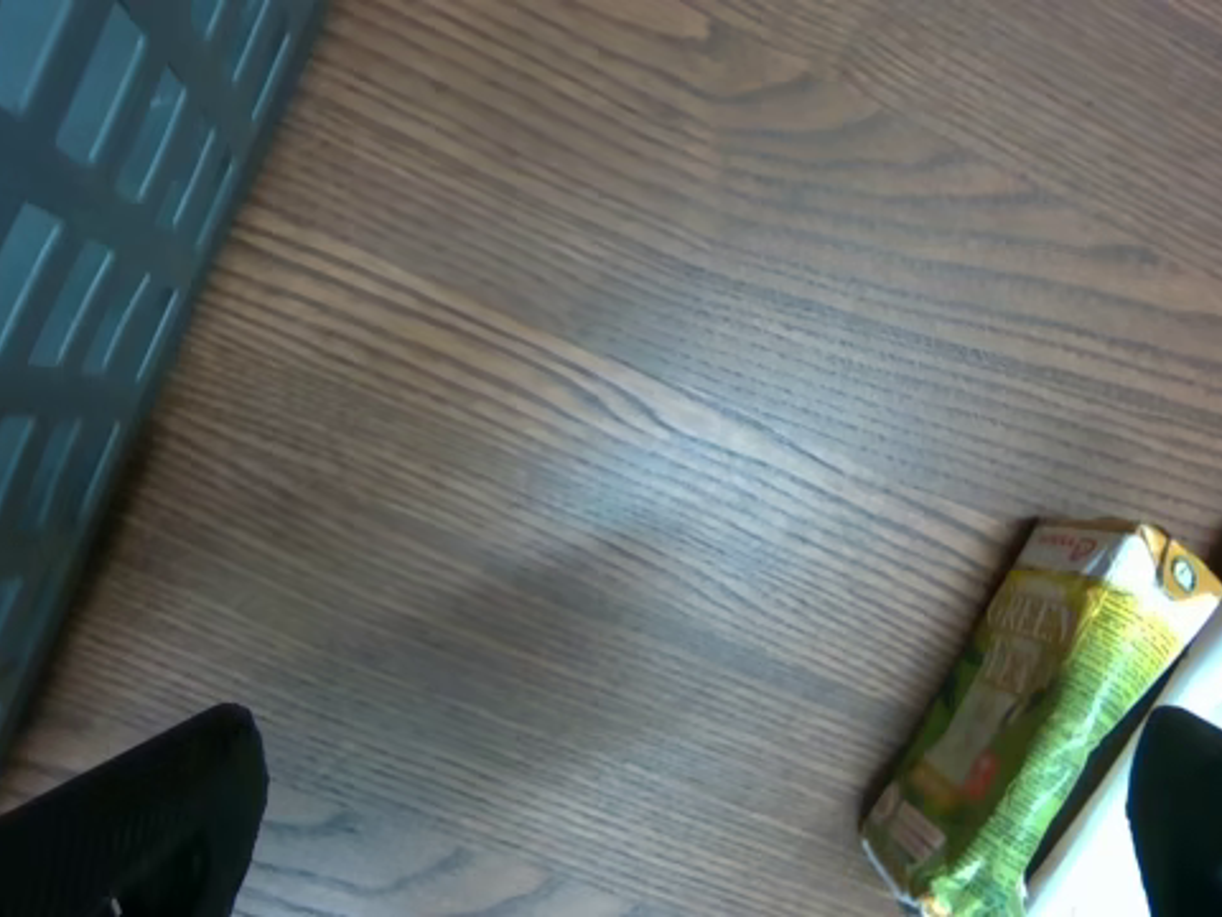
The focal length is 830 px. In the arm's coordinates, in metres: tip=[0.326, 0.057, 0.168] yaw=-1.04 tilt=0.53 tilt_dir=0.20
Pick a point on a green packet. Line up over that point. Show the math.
Green packet: pixel (1106, 597)
Where the gripper would land: (580, 587)
Error right in the picture ≈ 0.150 m
Error up in the picture ≈ 0.001 m
Picture right, in the arm's axes = (cos(yaw), sin(yaw)) = (cos(-1.04), sin(-1.04)) = (0.506, -0.862)
Picture up, in the arm's axes = (-sin(yaw), cos(yaw)) = (0.862, 0.506)
Move = error right × picture right + error up × picture up = 0.150 × (0.506, -0.862) + 0.001 × (0.862, 0.506) = (0.077, -0.129) m
New position = tip + move = (0.326, 0.057) + (0.077, -0.129) = (0.403, -0.072) m
Length of the move = √(0.077² + (-0.129)²) = 0.150 m
Lined up to begin with (within 0.02 m)? 0.150 ≥ 0.02, so no
